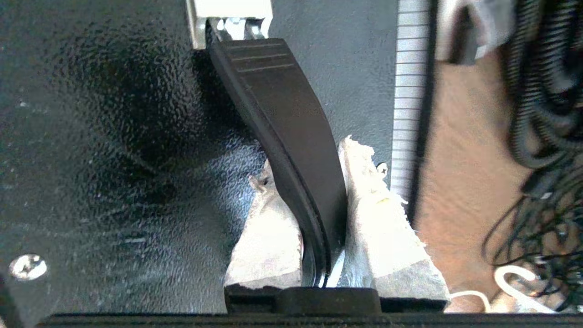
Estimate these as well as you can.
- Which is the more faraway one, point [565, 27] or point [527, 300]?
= point [527, 300]
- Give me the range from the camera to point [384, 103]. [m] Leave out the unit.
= 0.376
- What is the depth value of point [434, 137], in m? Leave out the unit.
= 0.424
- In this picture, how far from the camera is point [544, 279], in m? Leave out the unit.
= 0.604
